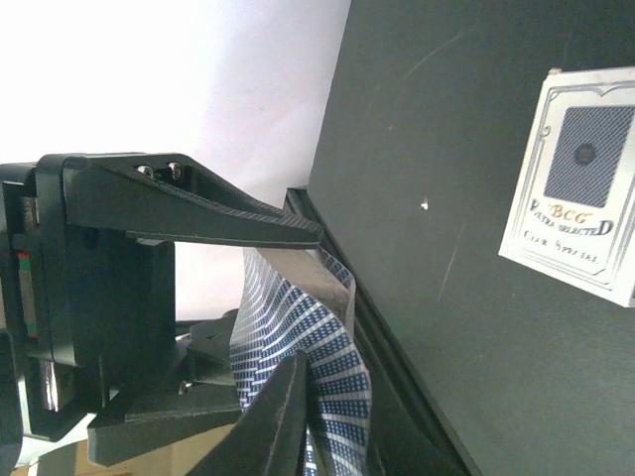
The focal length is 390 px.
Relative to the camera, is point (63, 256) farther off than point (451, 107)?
Nope
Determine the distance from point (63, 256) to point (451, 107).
~9.9 in
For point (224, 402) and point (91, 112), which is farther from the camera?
Point (91, 112)
